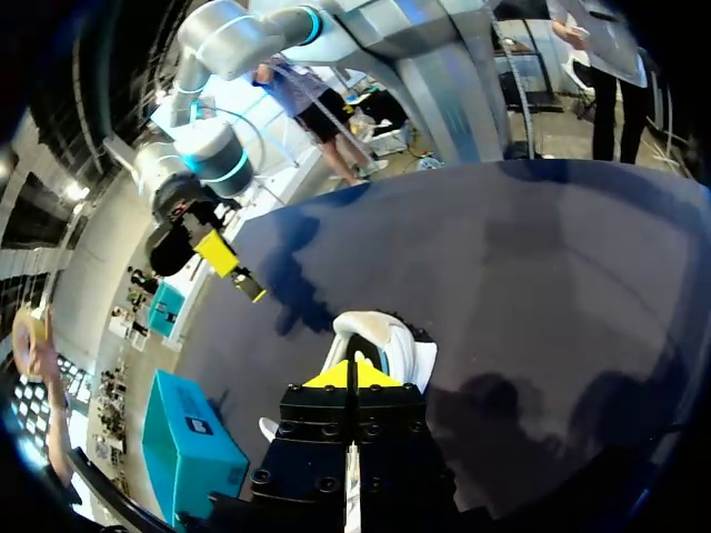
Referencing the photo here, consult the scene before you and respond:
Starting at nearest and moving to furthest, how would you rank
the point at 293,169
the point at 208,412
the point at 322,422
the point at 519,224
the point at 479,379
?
the point at 322,422, the point at 479,379, the point at 519,224, the point at 208,412, the point at 293,169

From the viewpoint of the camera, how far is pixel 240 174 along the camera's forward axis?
39.2 centimetres

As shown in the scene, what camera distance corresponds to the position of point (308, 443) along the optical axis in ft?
0.199

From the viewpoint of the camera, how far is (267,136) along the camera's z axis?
2744 mm

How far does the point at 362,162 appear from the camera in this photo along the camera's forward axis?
2.111 metres

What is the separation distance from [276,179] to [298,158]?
460mm

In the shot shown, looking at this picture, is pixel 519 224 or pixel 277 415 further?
pixel 277 415

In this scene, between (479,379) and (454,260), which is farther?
(454,260)

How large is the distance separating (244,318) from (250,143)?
3339 millimetres

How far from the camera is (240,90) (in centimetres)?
138.9

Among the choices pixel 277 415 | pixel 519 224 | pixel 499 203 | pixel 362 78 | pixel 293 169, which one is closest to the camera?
pixel 519 224

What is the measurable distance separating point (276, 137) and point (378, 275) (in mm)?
3303

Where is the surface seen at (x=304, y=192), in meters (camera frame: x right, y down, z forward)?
(-0.594, -0.965, 2.707)

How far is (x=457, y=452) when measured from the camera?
0.175 m

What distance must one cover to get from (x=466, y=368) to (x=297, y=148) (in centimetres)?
353.8

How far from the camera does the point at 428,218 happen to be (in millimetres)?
369

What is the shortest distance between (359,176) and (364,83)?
1217mm

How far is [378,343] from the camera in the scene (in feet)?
0.634

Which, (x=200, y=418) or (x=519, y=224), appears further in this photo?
(x=200, y=418)

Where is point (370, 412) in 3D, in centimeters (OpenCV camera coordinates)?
(0.5, 4.5, 6.6)

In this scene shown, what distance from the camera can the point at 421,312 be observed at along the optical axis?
0.961 feet

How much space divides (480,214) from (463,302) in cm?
14.5

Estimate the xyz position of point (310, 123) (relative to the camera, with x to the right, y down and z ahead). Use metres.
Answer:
(-0.322, -1.103, 1.480)
